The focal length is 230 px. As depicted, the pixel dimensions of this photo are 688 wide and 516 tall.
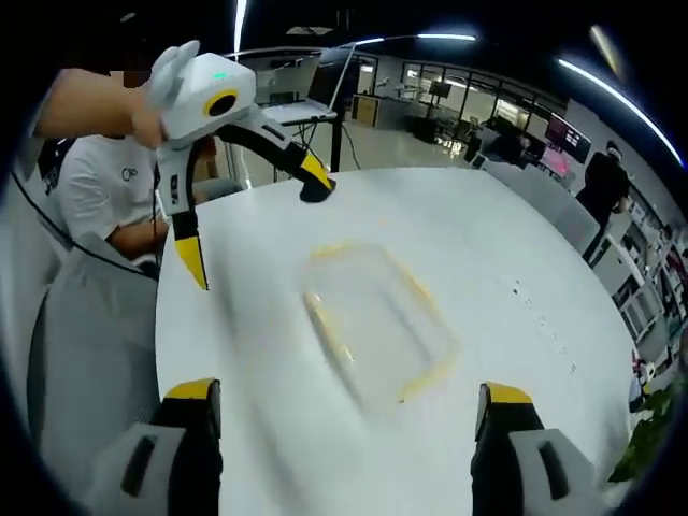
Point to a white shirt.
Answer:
[101,188]

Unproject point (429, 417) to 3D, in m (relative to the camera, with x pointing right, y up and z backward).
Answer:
(0.096, -0.165, -0.206)

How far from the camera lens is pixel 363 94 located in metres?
3.499

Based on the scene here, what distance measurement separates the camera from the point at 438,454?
0.175 metres

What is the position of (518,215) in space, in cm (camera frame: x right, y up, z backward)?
(57.9, 19.1, -57.6)

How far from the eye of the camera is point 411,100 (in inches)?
143.26

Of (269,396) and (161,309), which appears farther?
(161,309)

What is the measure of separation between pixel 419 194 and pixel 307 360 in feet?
1.597

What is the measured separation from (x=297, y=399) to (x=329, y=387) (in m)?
0.038

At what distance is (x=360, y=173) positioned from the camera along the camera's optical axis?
58.6cm

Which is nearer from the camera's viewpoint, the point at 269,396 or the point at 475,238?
the point at 269,396

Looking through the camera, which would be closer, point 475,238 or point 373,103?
point 475,238

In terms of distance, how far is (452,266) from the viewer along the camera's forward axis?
37.2 cm

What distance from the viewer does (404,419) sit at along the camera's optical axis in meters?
0.205

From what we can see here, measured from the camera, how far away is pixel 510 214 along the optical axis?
567 mm

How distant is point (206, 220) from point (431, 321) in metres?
0.456

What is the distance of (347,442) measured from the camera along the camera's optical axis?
0.609 feet

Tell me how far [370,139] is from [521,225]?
3.222m
